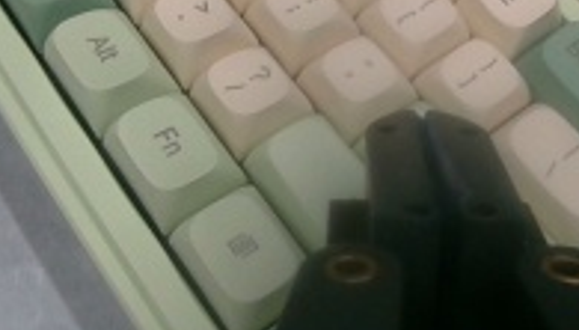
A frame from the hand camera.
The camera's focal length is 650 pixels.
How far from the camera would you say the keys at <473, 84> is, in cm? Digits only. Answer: 12.3
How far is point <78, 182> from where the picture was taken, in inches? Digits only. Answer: 4.8
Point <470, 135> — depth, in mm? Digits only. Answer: 91
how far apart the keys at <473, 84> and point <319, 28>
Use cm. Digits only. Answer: 3.2
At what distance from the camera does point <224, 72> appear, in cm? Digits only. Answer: 12.2
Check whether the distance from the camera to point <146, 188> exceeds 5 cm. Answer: yes
